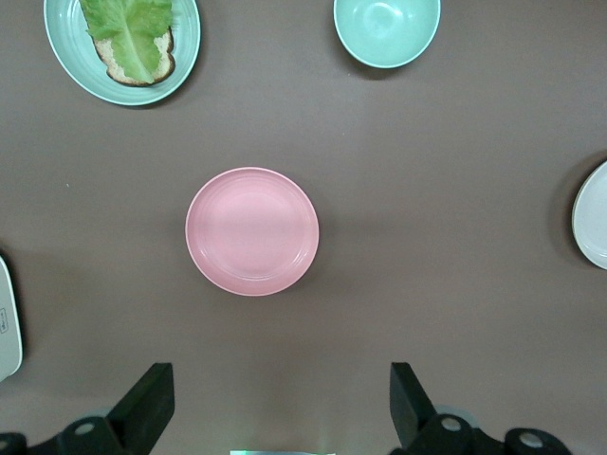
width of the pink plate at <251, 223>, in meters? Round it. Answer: Maybe 0.20 m.
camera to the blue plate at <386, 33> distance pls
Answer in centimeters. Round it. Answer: Maybe 50 cm.
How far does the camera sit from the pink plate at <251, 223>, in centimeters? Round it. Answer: 57 cm.
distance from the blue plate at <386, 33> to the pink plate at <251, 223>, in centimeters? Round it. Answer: Looks like 33 cm.
